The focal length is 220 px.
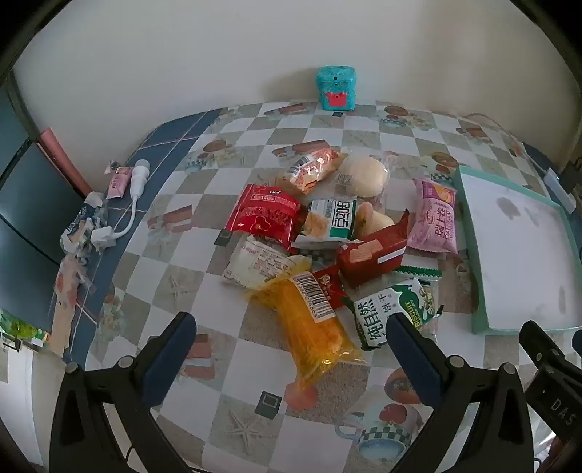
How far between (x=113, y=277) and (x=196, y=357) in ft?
0.713

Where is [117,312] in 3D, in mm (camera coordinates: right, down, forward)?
(-255, 92, 248)

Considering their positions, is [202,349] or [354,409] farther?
[202,349]

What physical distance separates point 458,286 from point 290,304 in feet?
0.618

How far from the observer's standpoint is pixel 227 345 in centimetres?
20.9

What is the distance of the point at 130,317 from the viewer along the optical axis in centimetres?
24.1

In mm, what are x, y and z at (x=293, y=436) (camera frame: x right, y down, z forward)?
(3, 170, 151)

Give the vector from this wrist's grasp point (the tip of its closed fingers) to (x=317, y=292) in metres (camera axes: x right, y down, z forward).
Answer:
(0.023, 0.001, 0.054)

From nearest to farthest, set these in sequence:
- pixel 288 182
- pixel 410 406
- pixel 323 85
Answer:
1. pixel 410 406
2. pixel 288 182
3. pixel 323 85

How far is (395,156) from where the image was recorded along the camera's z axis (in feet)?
0.996

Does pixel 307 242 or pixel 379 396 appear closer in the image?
pixel 379 396

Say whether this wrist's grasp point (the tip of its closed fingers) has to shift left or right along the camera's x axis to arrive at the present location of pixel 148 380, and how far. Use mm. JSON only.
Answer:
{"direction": "left", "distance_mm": 50}

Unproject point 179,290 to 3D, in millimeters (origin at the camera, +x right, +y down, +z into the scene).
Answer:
(-137, 50, 250)

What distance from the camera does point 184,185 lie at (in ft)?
1.160

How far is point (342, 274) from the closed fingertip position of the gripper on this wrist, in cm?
9.3

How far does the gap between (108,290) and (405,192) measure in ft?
1.558

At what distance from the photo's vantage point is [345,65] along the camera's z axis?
14.07 inches

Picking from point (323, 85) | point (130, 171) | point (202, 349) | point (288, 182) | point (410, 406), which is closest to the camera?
point (410, 406)

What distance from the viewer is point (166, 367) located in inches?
2.76

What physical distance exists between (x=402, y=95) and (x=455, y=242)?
399 mm

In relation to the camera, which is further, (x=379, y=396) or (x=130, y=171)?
(x=130, y=171)

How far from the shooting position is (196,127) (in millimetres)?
478

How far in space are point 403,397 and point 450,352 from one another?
66 millimetres

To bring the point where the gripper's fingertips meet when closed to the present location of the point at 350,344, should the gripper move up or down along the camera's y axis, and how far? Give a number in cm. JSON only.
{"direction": "down", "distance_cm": 4.0}

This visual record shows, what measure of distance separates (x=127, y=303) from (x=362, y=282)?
0.312 m

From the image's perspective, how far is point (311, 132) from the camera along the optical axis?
0.366 m

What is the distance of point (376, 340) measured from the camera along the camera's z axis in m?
0.152
